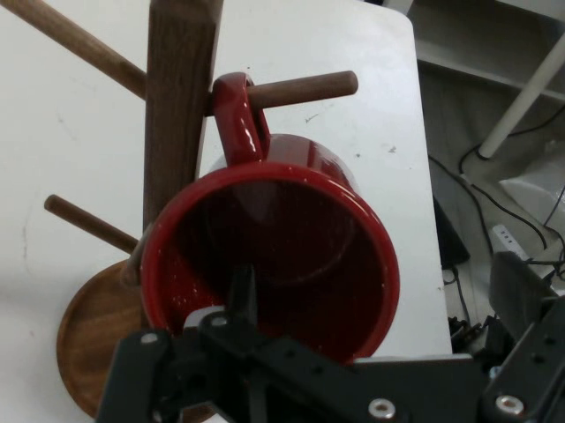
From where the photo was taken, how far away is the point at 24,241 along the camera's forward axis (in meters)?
0.436

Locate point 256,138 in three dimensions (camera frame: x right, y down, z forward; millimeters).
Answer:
(-10, -27, 200)

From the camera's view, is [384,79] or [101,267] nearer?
[101,267]

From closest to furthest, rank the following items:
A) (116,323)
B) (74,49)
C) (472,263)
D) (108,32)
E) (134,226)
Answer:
(74,49) → (116,323) → (134,226) → (108,32) → (472,263)

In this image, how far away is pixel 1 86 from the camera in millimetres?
520

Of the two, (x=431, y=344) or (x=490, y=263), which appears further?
(x=490, y=263)

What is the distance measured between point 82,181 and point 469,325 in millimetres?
621

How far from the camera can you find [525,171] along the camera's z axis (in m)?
1.333

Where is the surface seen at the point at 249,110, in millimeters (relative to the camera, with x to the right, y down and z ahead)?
(-13, -38, 204)

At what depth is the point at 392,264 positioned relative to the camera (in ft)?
0.632

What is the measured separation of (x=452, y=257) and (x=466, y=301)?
0.098 m

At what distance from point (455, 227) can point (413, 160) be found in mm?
678

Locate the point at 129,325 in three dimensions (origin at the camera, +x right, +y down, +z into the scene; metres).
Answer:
(-0.115, 0.086, 0.403)

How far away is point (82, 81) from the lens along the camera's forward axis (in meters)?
0.550

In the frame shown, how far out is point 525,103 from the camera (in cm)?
124.5

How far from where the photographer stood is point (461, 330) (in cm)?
82.3

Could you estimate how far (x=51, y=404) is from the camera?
37.1 cm

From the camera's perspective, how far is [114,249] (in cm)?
45.1

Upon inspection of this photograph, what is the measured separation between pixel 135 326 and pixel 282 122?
10.98 inches

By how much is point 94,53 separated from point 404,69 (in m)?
0.552

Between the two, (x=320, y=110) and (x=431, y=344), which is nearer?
(x=431, y=344)

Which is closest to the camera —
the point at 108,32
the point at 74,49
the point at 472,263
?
the point at 74,49

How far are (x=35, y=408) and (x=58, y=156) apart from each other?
0.741 feet
